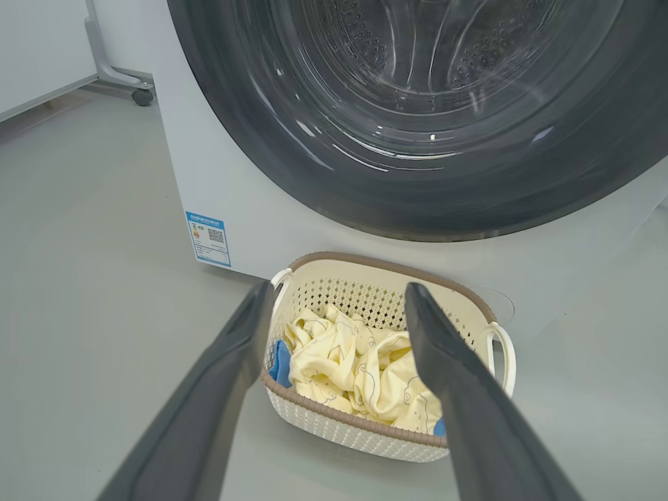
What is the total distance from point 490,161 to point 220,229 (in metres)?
0.391

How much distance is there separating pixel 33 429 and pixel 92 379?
0.081 m

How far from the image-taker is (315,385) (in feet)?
1.428

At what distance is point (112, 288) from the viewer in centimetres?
58.3

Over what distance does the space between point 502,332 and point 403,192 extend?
7.93 inches

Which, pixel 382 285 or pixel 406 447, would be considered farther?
pixel 382 285

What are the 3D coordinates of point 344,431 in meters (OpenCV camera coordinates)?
(0.011, 0.191, 0.365)

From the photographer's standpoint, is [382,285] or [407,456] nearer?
[407,456]

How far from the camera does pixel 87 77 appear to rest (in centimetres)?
103.5

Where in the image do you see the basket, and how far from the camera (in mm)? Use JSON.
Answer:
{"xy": [374, 435], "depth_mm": 352}

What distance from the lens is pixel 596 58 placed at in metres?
0.262

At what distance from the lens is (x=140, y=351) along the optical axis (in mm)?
507

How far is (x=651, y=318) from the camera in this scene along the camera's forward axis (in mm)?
653

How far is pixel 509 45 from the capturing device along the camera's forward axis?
1.013ft

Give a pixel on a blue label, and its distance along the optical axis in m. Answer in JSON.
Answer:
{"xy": [209, 239], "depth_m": 0.555}

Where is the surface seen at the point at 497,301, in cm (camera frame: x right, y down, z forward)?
(23.2, 7.3, 48.7)

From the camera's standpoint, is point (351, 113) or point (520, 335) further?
point (520, 335)

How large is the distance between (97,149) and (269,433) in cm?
89.1

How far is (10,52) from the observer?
0.803 metres

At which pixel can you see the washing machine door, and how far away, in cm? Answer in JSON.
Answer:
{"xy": [284, 138], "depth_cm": 37.2}
